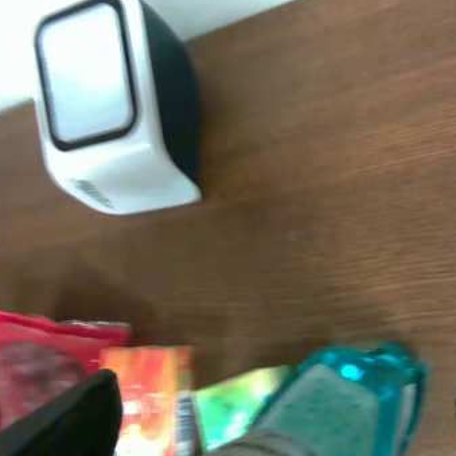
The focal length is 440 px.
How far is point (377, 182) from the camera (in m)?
0.264
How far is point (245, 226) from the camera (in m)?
0.290
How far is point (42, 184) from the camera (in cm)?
37.6
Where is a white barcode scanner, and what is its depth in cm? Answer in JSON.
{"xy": [117, 98], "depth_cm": 26.0}
